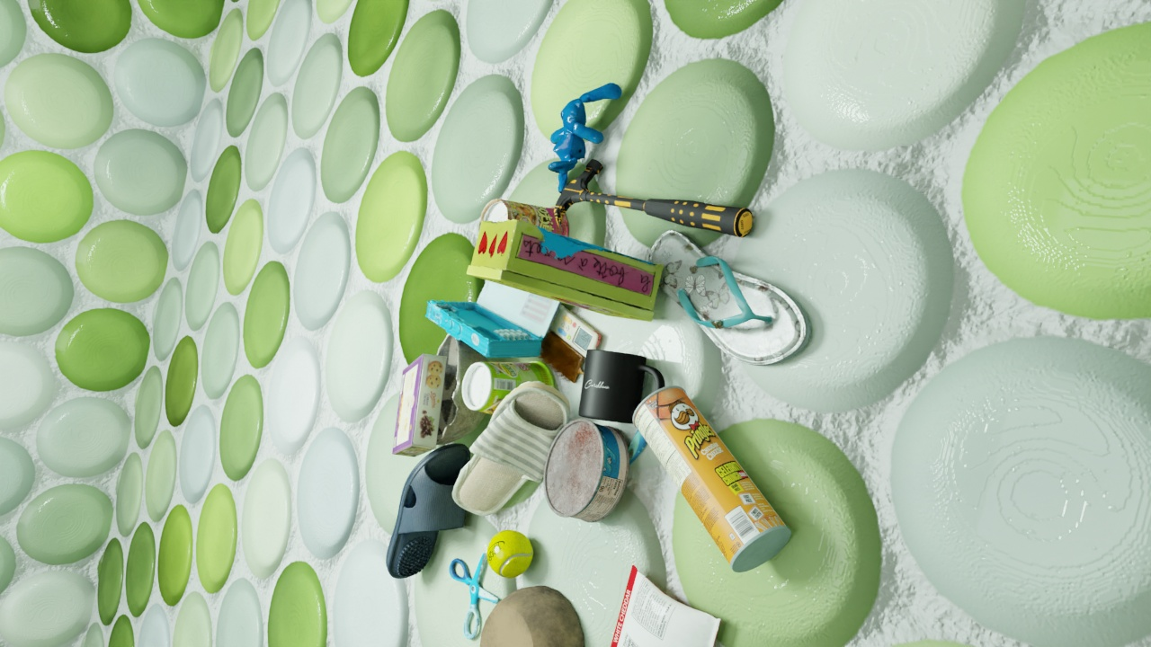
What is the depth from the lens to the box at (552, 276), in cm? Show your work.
Edges: (476, 243), (657, 294)
Physical size parallel to the image plane ≈ 23.8 cm
Size in pixels = √((657 − 476)² + (294 − 243)²) = 188 px
Focal length ≈ 830 px
Depth = focal length × physical size ÷ size in pixels = 830 × 23.8 ÷ 188 = 105.1 cm
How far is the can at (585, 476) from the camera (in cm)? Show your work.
Edges: (585, 419), (585, 522)
Physical size parallel to the image plane ≈ 13.6 cm
Size in pixels = 522 − 419 = 103 px
Depth = focal length × physical size ÷ size in pixels = 830 × 13.6 ÷ 103 = 109.6 cm
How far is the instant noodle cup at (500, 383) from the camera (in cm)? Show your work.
Edges: (461, 387), (555, 387)
Physical size parallel to the image plane ≈ 13.8 cm
Size in pixels = 555 − 461 = 94 px
Depth = focal length × physical size ÷ size in pixels = 830 × 13.8 ÷ 94 = 121.9 cm
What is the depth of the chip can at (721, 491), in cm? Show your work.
Edges: (653, 392), (768, 560)
Physical size parallel to the image plane ≈ 23.2 cm
Size in pixels = √((768 − 653)² + (560 − 392)²) = 204 px
Depth = focal length × physical size ÷ size in pixels = 830 × 23.2 ÷ 204 = 94.4 cm
